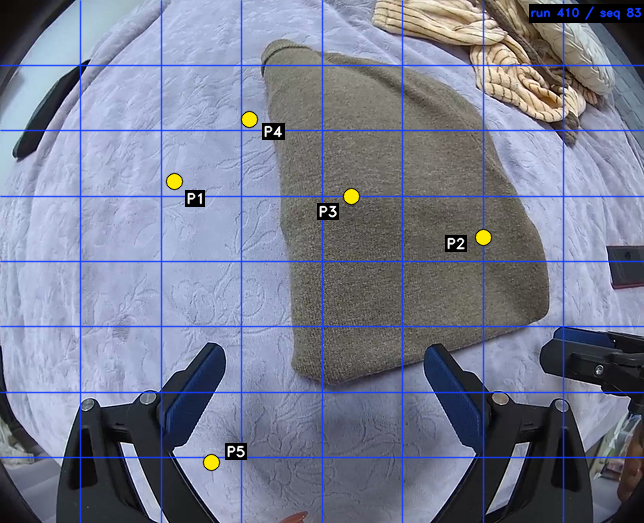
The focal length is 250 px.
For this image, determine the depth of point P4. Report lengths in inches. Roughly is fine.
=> 8 inches
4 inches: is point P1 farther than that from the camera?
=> yes
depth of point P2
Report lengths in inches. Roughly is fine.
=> 6 inches
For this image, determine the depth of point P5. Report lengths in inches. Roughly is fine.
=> 6 inches
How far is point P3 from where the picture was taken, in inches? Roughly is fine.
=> 6 inches
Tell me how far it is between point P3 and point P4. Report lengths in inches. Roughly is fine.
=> 6 inches
